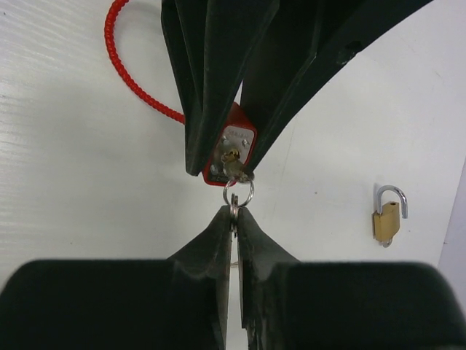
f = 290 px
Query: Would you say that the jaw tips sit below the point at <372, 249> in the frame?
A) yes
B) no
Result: B
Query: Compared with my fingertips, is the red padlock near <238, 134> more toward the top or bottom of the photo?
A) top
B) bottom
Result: A
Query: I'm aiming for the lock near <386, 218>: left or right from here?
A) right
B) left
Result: A
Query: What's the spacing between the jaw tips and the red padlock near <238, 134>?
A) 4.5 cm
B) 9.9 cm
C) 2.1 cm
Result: A
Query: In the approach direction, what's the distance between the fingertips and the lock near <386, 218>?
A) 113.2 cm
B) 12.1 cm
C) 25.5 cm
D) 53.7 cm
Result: B
